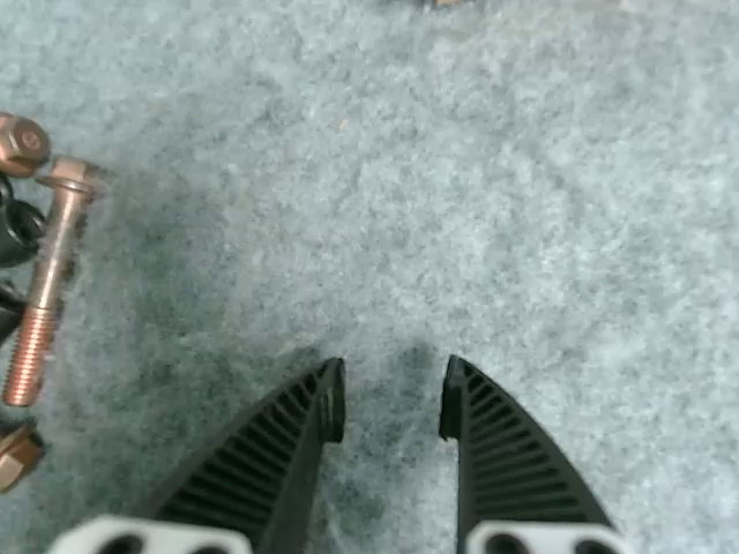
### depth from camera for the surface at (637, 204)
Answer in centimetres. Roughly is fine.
13 cm

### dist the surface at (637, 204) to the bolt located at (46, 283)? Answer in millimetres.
165 mm

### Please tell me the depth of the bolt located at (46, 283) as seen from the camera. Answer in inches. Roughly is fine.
6 in

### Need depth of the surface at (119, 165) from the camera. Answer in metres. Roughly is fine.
0.16 m

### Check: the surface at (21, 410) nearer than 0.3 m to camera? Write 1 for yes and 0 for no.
1

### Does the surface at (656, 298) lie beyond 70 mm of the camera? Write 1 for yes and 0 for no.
1

